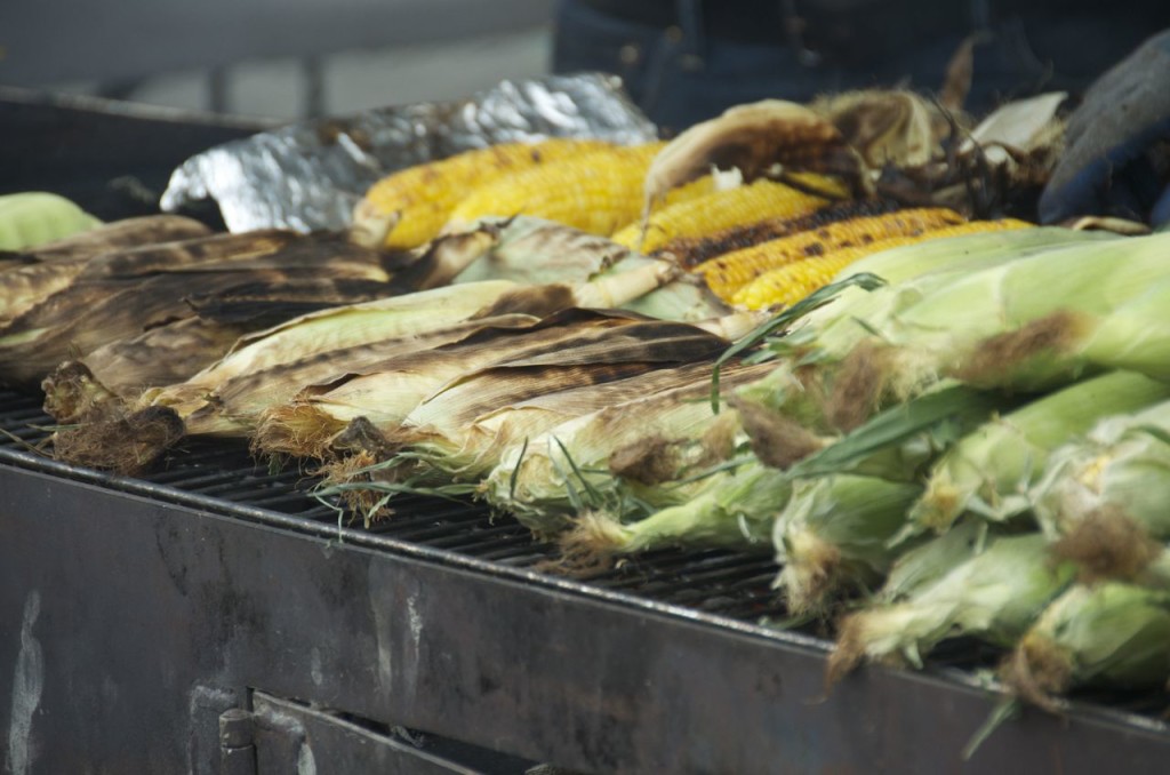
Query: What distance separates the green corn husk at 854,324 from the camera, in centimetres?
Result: ~89 cm
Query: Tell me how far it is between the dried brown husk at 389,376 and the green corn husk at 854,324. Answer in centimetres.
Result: ~33 cm
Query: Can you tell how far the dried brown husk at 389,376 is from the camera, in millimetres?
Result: ~1139 mm
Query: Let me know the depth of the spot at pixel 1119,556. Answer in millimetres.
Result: ~774 mm
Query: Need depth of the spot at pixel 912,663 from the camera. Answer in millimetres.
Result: ~827 mm
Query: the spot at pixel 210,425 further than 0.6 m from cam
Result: yes
